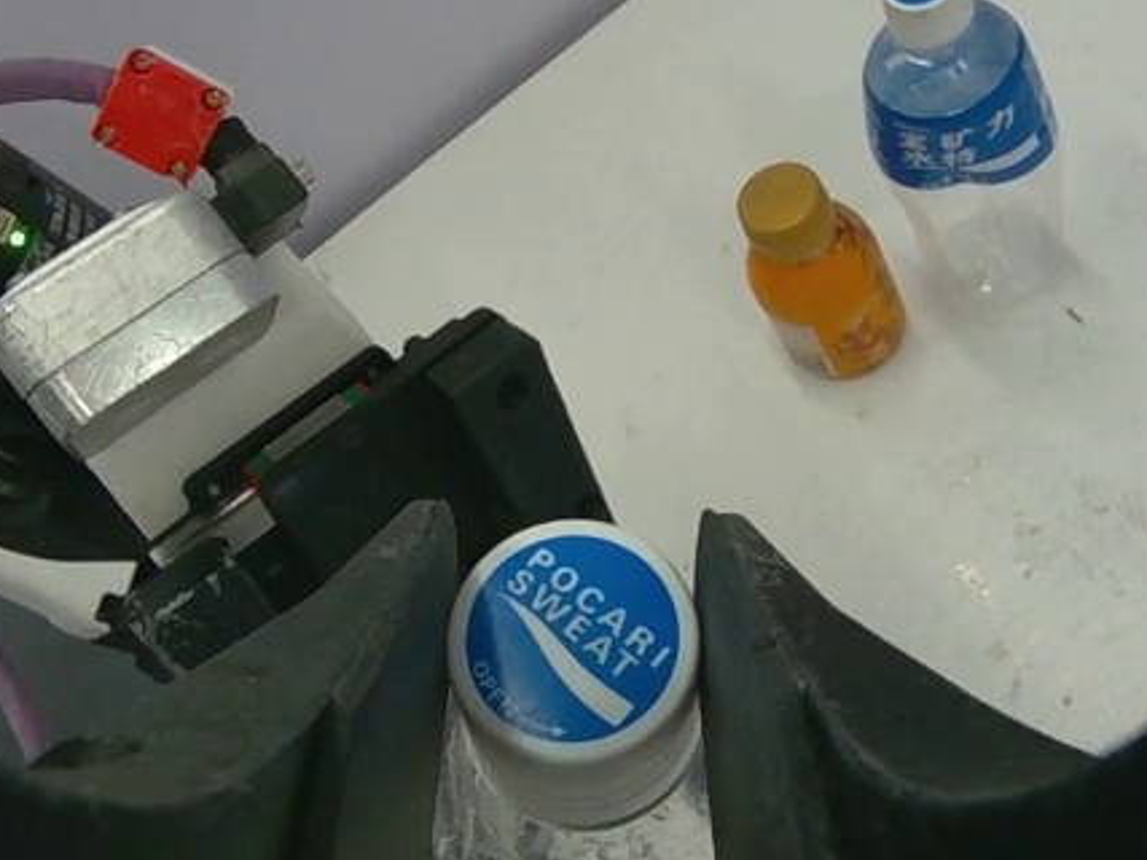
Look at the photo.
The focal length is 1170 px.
If I want to set a napkin beside the orange-gold cap at (783, 197) on the side away from the blue-and-white cap at (576, 622), which side of the orange-gold cap at (783, 197) is that in the image, left or right?
Answer: Right
Suppose someone stood far beyond both objects, looking straight back toward the camera. Which would be farther from them, the blue-and-white cap at (576, 622) or the orange bottle at (820, 280)?
Answer: The blue-and-white cap
Would the camera flash's light be weaker by the time it reached the orange-gold cap at (783, 197) than at the blue-and-white cap at (576, 622)?
Answer: Yes
Which direction, as seen by the camera, would carry the blue-and-white cap at (576, 622) away from the orange-gold cap at (783, 197) rather than toward it: left or right?
Answer: Left
